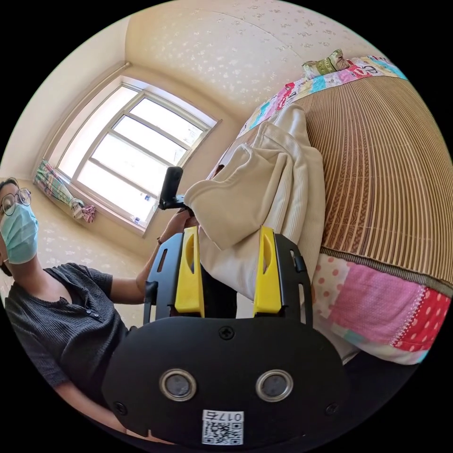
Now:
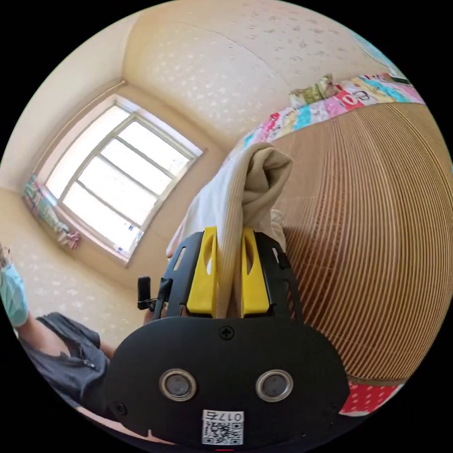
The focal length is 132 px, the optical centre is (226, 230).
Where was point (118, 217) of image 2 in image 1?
[134, 189]
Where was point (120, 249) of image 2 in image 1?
[137, 219]
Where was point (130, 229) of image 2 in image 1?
[146, 199]
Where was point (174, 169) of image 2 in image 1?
[188, 140]
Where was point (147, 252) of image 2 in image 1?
[164, 221]
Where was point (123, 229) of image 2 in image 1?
[139, 200]
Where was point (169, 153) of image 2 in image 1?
[183, 125]
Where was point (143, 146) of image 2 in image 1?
[156, 120]
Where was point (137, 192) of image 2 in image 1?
[152, 164]
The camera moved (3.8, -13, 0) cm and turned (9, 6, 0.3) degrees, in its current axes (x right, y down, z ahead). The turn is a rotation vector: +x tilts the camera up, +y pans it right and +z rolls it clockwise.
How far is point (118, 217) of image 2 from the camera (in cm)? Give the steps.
Match in image 1: (134, 189)
Lens distortion: too large to triangulate
Depth by eye ≈ 130.1 cm
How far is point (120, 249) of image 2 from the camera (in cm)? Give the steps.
Match in image 1: (137, 219)
Lens distortion: too large to triangulate
Depth by eye ≈ 126.5 cm
